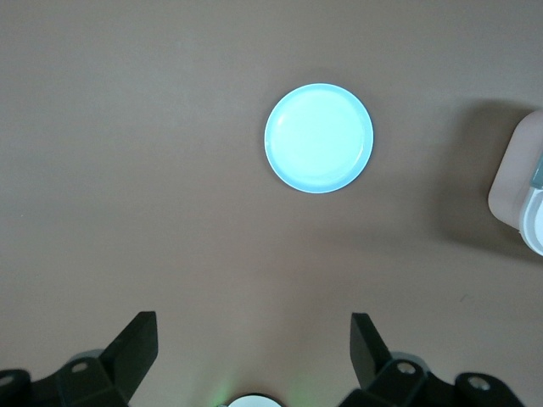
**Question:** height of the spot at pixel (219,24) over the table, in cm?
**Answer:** 0.0 cm

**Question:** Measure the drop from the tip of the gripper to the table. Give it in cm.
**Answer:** 45.3 cm

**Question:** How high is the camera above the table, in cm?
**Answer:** 59.9 cm

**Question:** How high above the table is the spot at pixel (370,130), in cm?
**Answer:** 1.9 cm

